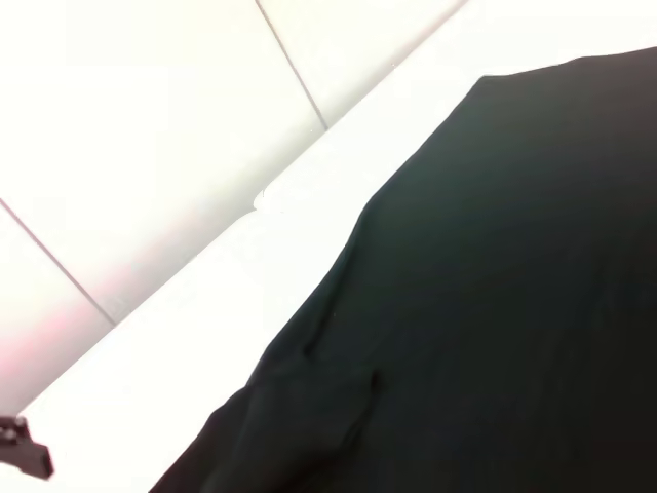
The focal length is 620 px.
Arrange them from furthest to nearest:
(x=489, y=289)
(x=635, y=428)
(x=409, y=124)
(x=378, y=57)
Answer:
(x=378, y=57), (x=409, y=124), (x=489, y=289), (x=635, y=428)

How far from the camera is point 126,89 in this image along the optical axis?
0.752 m

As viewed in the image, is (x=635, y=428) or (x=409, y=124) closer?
(x=635, y=428)

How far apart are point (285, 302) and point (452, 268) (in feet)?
0.546

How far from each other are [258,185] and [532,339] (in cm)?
55.7

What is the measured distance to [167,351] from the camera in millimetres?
618

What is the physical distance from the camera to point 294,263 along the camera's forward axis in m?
0.631

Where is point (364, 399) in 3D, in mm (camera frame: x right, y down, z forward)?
(21, 103, 425)

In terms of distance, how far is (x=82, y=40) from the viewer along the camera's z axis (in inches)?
28.08

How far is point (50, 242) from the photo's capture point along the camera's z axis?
2.420 feet

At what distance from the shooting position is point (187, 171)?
0.816 meters

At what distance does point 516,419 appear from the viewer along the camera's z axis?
0.357 meters

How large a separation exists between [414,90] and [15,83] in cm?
48.0

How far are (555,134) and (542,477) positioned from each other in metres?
0.347

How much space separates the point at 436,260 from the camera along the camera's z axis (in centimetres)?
51.0

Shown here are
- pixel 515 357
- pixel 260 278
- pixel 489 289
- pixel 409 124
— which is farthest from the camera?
pixel 409 124

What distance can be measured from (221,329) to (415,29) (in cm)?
61.7

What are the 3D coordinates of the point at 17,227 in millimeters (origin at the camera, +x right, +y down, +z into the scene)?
(-360, -24, 714)

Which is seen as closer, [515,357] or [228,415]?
[515,357]

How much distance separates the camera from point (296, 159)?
90.7 centimetres

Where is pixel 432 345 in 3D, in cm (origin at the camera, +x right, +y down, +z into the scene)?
(6.9, 6.8, 43.5)

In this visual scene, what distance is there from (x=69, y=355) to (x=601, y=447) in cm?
64.7

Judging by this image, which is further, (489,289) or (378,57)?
(378,57)
